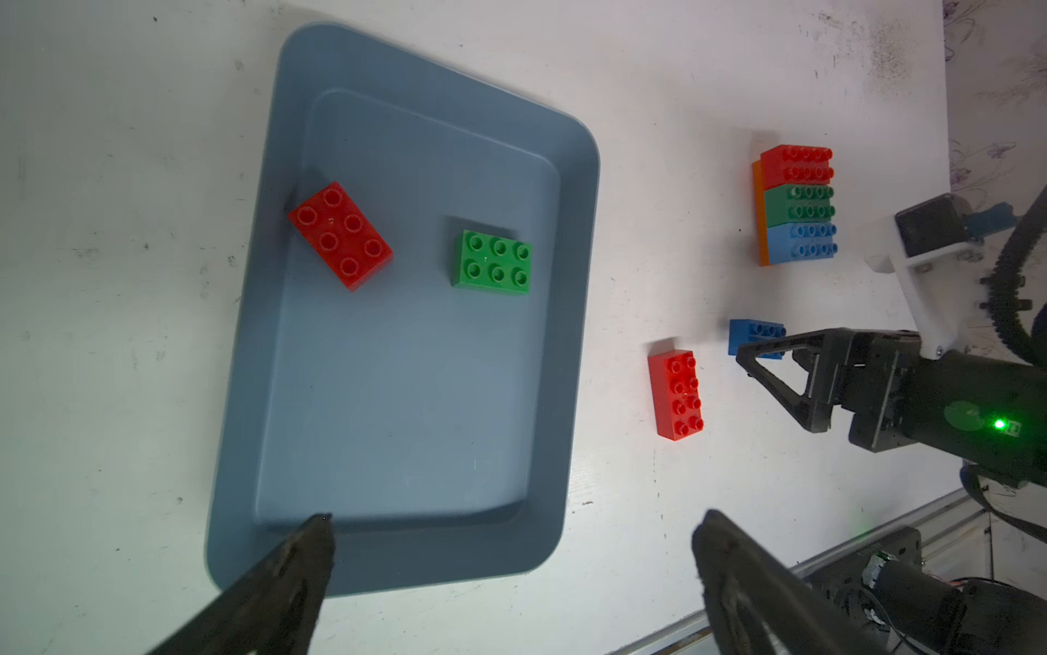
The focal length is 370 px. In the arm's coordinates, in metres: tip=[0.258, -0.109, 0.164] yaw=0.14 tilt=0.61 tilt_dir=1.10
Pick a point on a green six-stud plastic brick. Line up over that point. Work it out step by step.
Green six-stud plastic brick: pixel (493, 262)
Where the gripper would land: (428, 409)
Offset right in the picture: about 0.038 m
Offset up in the picture: about 0.090 m
Picture right, in the arm's axes = (cos(yaw), sin(yaw)) = (cos(0.14), sin(0.14)) = (0.990, 0.140)
Picture up, in the arm's axes = (-sin(yaw), cos(yaw)) = (-0.140, 0.990)
Move = offset right * picture right + offset up * picture up = 0.038 * (0.990, 0.140) + 0.090 * (-0.140, 0.990) = (0.025, 0.094) m
New position = tip + move = (0.258, -0.109) + (0.025, 0.094) = (0.283, -0.015) m
Length of the move = sqrt(0.025^2 + 0.094^2) = 0.097 m
Lined up to begin with (within 0.02 m)? 0.097 >= 0.02, so no
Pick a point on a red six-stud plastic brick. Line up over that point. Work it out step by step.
Red six-stud plastic brick: pixel (340, 234)
Where the gripper would land: (428, 409)
Offset right in the picture: about -0.051 m
Offset up in the picture: about 0.098 m
Picture right, in the arm's axes = (cos(yaw), sin(yaw)) = (cos(0.14), sin(0.14)) = (0.990, 0.140)
Picture up, in the arm's axes = (-sin(yaw), cos(yaw)) = (-0.140, 0.990)
Move = offset right * picture right + offset up * picture up = -0.051 * (0.990, 0.140) + 0.098 * (-0.140, 0.990) = (-0.064, 0.090) m
New position = tip + move = (0.258, -0.109) + (-0.064, 0.090) = (0.194, -0.019) m
Length of the move = sqrt((-0.064)^2 + 0.090^2) = 0.110 m
Lined up to begin with (within 0.02 m)? 0.110 >= 0.02, so no
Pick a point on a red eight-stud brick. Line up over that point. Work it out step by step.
Red eight-stud brick: pixel (796, 165)
Where the gripper would land: (428, 409)
Offset right in the picture: about 0.312 m
Offset up in the picture: about 0.184 m
Picture right, in the arm's axes = (cos(yaw), sin(yaw)) = (cos(0.14), sin(0.14)) = (0.990, 0.140)
Picture up, in the arm's axes = (-sin(yaw), cos(yaw)) = (-0.140, 0.990)
Move = offset right * picture right + offset up * picture up = 0.312 * (0.990, 0.140) + 0.184 * (-0.140, 0.990) = (0.283, 0.226) m
New position = tip + move = (0.258, -0.109) + (0.283, 0.226) = (0.541, 0.117) m
Length of the move = sqrt(0.283^2 + 0.226^2) = 0.362 m
Lined up to begin with (within 0.02 m)? 0.362 >= 0.02, so no
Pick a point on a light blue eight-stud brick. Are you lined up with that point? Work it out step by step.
Light blue eight-stud brick: pixel (800, 242)
Where the gripper would land: (428, 409)
Offset right in the picture: about 0.319 m
Offset up in the picture: about 0.123 m
Picture right, in the arm's axes = (cos(yaw), sin(yaw)) = (cos(0.14), sin(0.14)) = (0.990, 0.140)
Picture up, in the arm's axes = (-sin(yaw), cos(yaw)) = (-0.140, 0.990)
Move = offset right * picture right + offset up * picture up = 0.319 * (0.990, 0.140) + 0.123 * (-0.140, 0.990) = (0.299, 0.166) m
New position = tip + move = (0.258, -0.109) + (0.299, 0.166) = (0.557, 0.057) m
Length of the move = sqrt(0.299^2 + 0.166^2) = 0.342 m
Lined up (within 0.02 m)? 0.342 >= 0.02, so no
